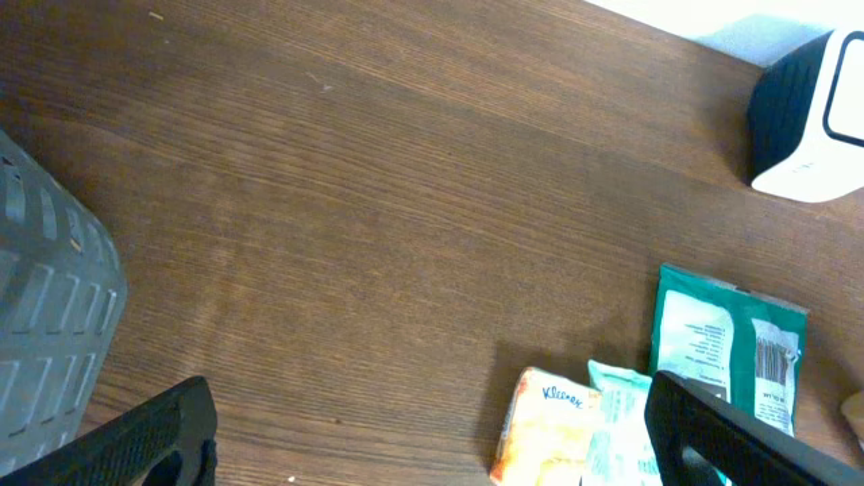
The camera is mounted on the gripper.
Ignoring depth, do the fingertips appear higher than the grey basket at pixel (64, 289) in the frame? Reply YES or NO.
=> NO
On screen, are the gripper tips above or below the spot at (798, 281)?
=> Below
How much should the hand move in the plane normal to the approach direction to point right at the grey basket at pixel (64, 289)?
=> Left by 0.159 m, down by 0.028 m
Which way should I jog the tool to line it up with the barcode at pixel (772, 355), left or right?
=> Right
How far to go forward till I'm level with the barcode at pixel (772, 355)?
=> 0.200 m
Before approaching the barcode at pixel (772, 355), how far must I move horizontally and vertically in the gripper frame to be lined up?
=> Right by 0.270 m, down by 0.159 m
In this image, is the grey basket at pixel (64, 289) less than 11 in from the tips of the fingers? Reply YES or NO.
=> YES
